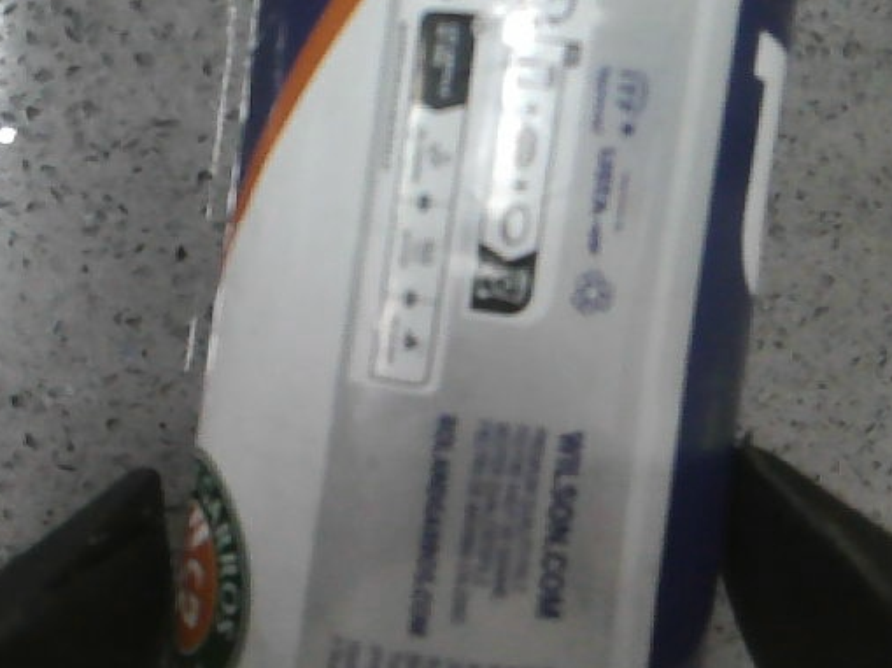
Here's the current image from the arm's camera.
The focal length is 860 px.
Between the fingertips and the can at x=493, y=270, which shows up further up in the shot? The can at x=493, y=270.
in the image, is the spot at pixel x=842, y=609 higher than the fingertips No.
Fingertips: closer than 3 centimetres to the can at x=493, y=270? No.
